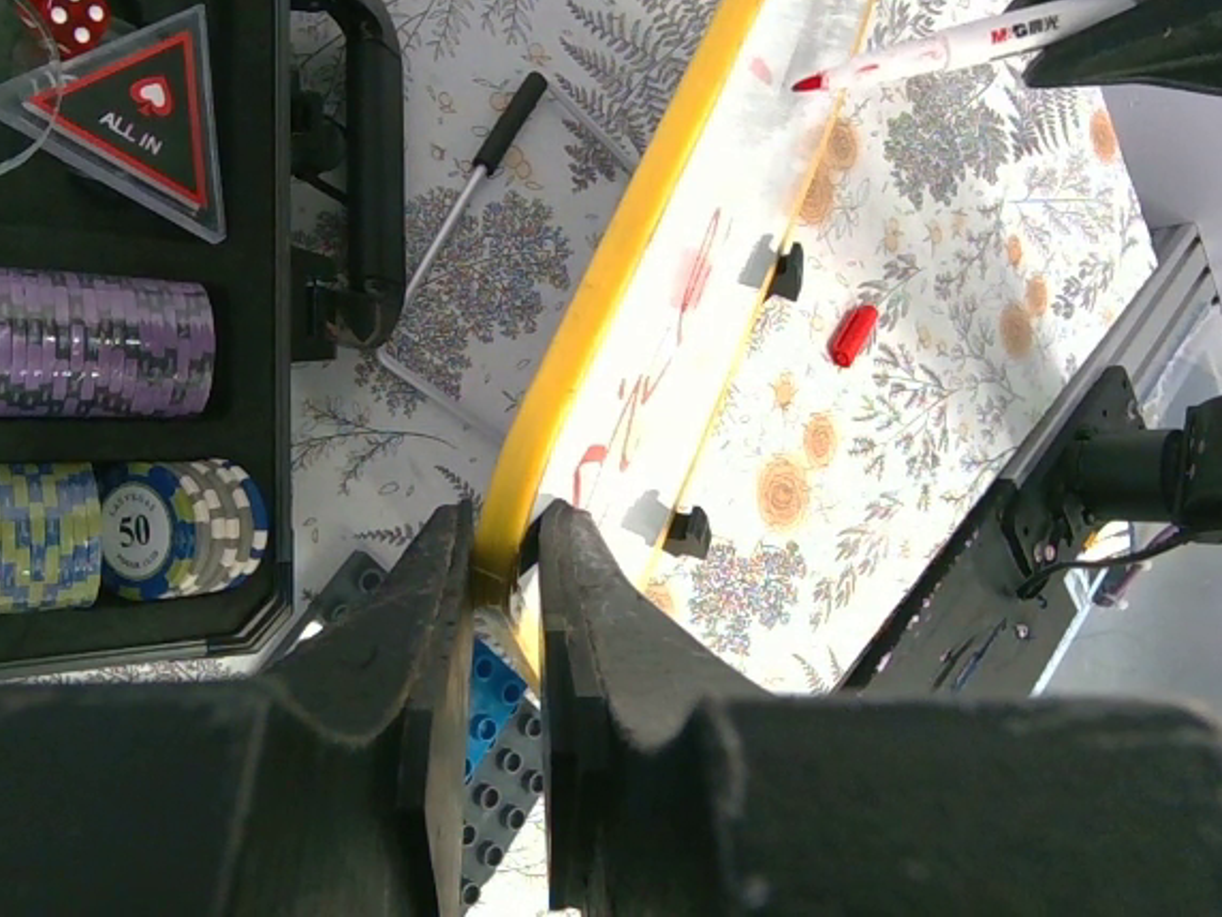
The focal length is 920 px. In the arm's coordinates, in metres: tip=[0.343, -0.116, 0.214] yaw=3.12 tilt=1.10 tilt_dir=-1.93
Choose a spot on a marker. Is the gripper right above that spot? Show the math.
Marker: at (1020, 30)
Going straight down, the gripper lands at: (255, 527)
Gap right in the picture: about 0.124 m
Gap up in the picture: about 0.115 m
Picture right, in the arm's axes = (cos(yaw), sin(yaw)) = (cos(3.12), sin(3.12)) = (-1.000, 0.022)
Picture up, in the arm's axes = (-sin(yaw), cos(yaw)) = (-0.022, -1.000)
Move = gap right * picture right + gap up * picture up = 0.124 * (-1.000, 0.022) + 0.115 * (-0.022, -1.000) = (-0.127, -0.112) m
Target = tip + move = (0.343, -0.116) + (-0.127, -0.112) = (0.216, -0.228) m
Length of the move = sqrt((-0.127)^2 + (-0.112)^2) = 0.169 m
Lined up (within 0.02 m)? 0.169 >= 0.02, so no
